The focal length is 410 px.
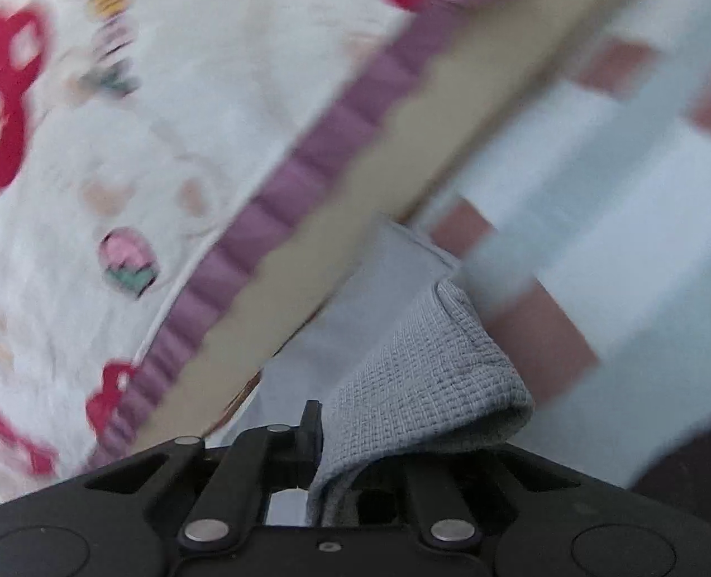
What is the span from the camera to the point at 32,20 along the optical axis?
0.232m

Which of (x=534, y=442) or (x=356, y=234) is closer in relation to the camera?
(x=534, y=442)

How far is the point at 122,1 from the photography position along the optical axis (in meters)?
0.246

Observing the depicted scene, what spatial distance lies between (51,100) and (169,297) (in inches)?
9.32

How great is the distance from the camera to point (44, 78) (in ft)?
0.868

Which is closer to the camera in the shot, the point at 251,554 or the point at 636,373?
the point at 251,554

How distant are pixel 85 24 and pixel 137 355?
14.23 inches

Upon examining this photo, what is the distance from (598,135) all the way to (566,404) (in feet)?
0.596

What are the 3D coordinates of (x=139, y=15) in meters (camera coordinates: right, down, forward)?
(-0.170, -0.229, 0.256)

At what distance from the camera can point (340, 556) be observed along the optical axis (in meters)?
0.051

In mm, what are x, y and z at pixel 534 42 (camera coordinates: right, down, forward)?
(162, -221, 303)

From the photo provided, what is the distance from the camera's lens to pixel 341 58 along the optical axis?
301mm

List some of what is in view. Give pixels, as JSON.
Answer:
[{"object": "grey garment", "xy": [425, 365]}]

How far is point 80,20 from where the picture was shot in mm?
246

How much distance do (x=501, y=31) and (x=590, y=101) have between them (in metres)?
0.102

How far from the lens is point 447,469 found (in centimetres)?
7.6

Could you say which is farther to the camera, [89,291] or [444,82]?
[89,291]

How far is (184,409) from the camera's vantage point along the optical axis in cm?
48.9
